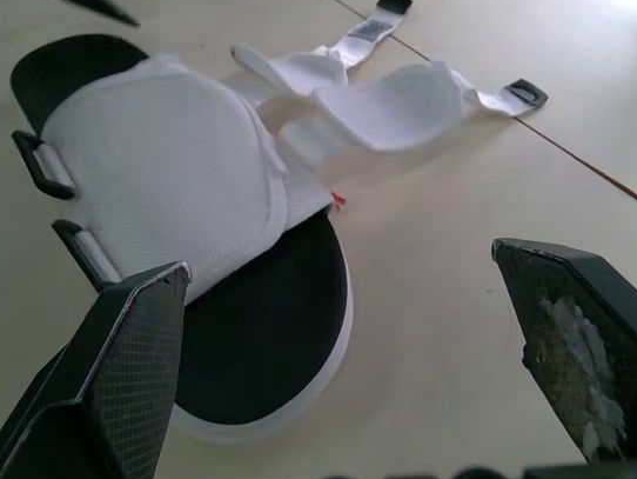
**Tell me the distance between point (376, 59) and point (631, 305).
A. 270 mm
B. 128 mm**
A. 270 mm

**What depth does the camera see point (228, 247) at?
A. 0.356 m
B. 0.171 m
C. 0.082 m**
B. 0.171 m

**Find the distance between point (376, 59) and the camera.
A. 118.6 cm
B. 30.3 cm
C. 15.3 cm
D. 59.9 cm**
B. 30.3 cm

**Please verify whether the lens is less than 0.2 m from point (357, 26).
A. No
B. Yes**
A. No

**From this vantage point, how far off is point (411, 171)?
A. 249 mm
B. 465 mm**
A. 249 mm

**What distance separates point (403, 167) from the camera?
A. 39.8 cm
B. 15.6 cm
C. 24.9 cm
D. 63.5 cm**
C. 24.9 cm

